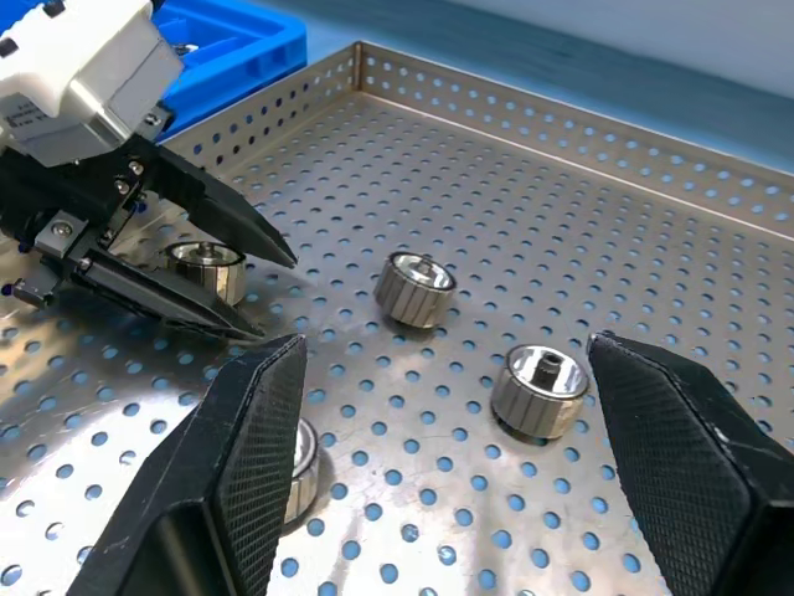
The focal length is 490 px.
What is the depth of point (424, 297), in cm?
22.4
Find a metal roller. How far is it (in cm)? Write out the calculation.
Location: (414, 288)
Endpoints: (379, 276), (449, 304)
Apparent size = √((449 - 379)² + (304 - 276)²) = 75 px
Physical size ≈ 3.5 cm
Depth = focal length · physical size / apparent size = 490 · 3.5 / 75 = 22.9 cm
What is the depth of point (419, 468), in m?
0.190
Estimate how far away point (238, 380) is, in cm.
7.5
